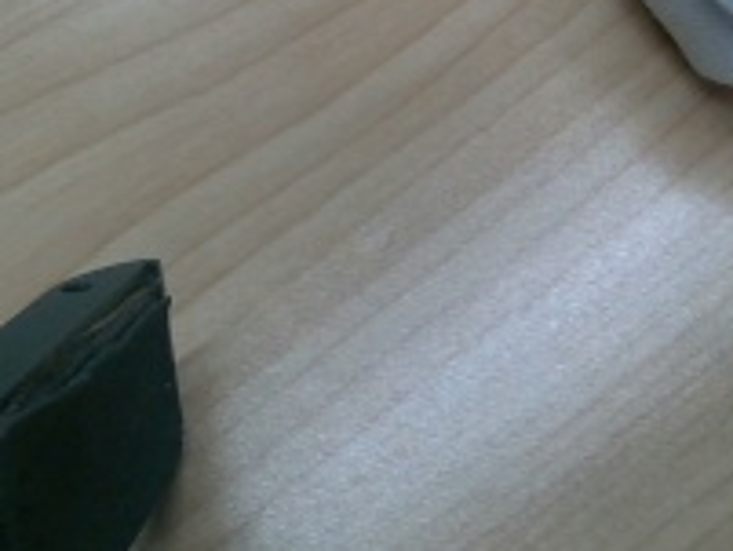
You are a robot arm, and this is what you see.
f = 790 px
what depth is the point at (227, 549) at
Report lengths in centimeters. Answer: 9.8 centimeters
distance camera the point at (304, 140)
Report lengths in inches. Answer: 4.9 inches
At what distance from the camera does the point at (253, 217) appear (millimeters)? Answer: 120 millimeters
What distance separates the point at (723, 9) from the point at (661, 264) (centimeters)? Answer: 3.9 centimeters
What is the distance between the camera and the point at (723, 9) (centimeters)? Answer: 11.4 centimeters
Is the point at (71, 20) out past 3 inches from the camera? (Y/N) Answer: Y
